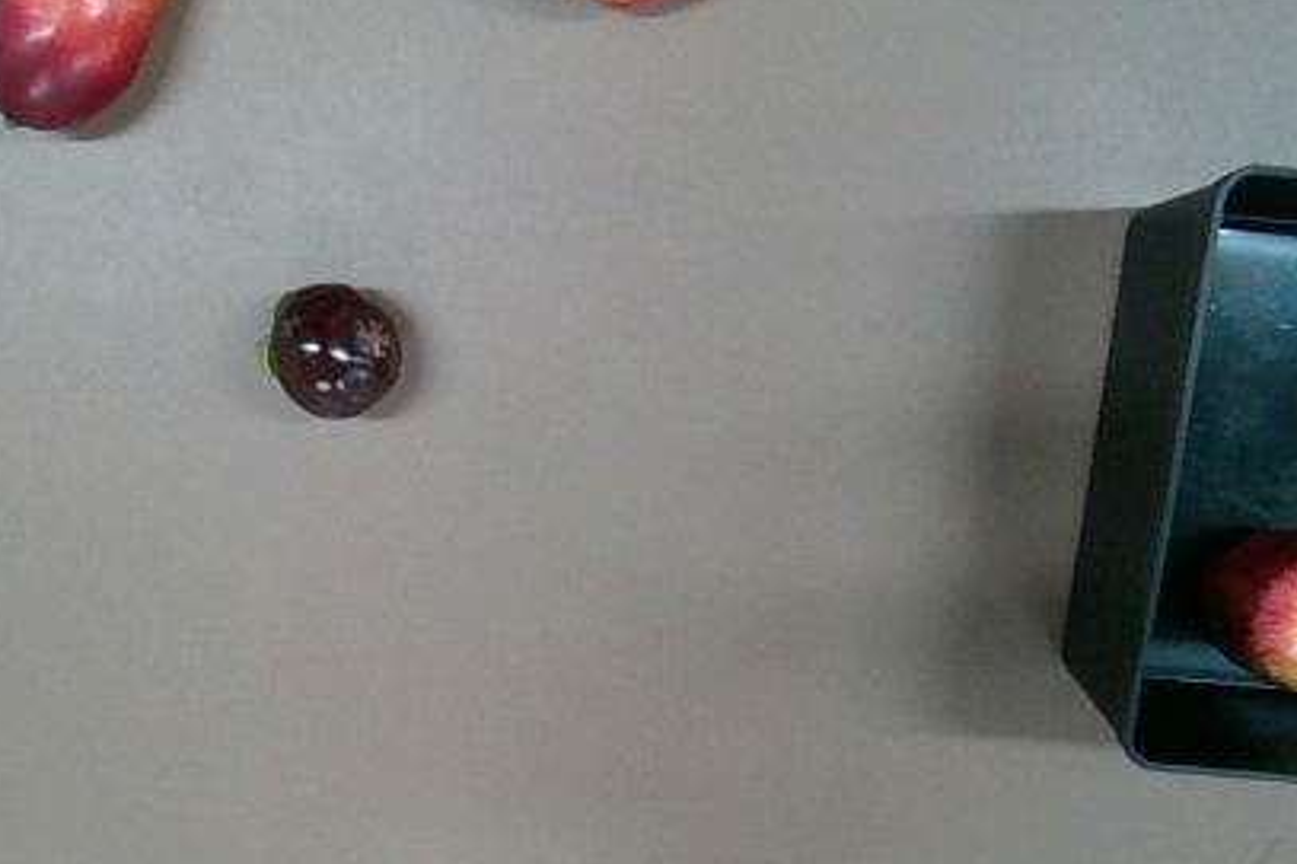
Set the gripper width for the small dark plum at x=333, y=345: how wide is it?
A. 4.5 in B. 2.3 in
B.
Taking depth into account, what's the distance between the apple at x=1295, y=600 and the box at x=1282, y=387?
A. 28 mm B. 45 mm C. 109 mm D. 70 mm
C.
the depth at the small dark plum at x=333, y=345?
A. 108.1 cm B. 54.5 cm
B.
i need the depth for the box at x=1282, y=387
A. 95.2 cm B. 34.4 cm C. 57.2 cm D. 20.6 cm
C.
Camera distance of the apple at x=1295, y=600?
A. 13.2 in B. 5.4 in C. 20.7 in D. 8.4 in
C.
